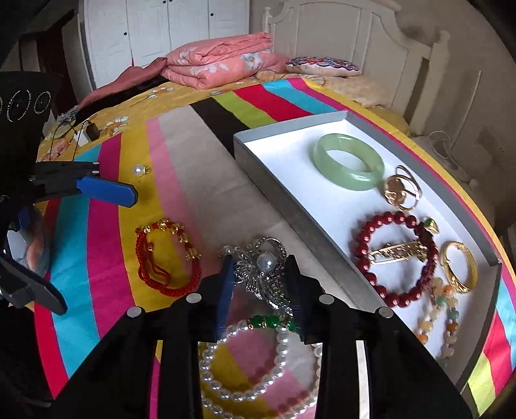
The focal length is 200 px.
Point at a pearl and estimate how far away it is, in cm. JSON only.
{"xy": [266, 261], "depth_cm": 12.0}
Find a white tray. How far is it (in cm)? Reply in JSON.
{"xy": [280, 147], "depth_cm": 20.7}
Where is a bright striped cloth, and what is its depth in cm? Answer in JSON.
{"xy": [94, 269], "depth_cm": 12.0}
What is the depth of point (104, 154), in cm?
22.3
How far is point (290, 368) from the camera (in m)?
0.090
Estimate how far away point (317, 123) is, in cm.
21.6
